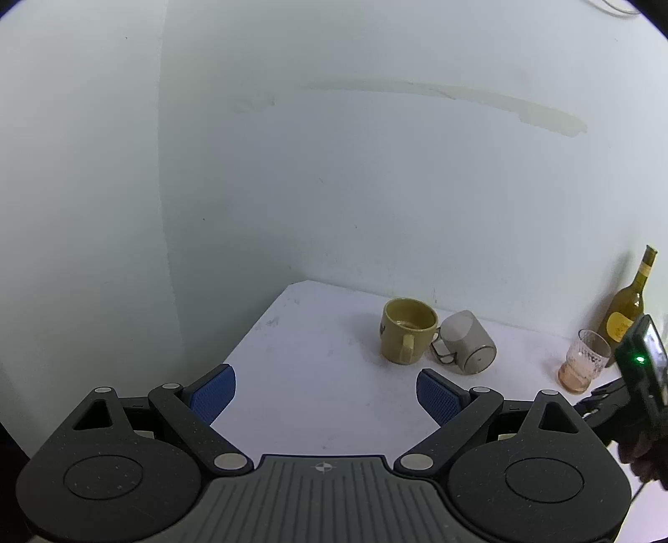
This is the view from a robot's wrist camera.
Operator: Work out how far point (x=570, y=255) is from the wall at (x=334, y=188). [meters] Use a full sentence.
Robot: distance from point (x=570, y=255) to the wall at (x=334, y=188) is roughly 0.490 m
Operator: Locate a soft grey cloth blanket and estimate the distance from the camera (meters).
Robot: I can't see the soft grey cloth blanket here.
